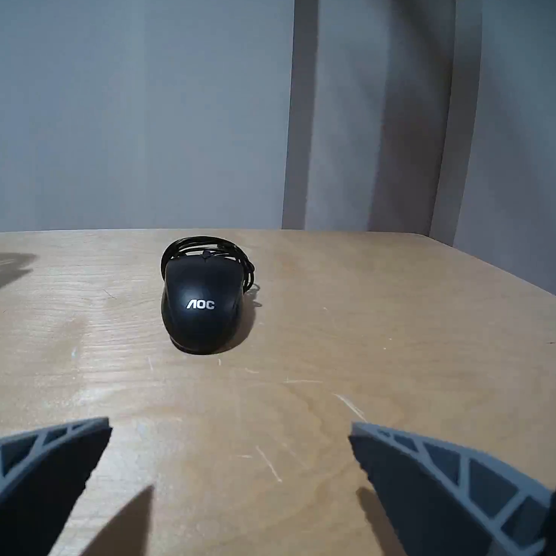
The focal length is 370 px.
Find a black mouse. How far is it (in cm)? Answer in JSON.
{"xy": [206, 270], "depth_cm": 25.4}
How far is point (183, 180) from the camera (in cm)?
129.6
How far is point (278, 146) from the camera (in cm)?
128.3
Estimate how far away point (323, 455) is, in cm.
15.6
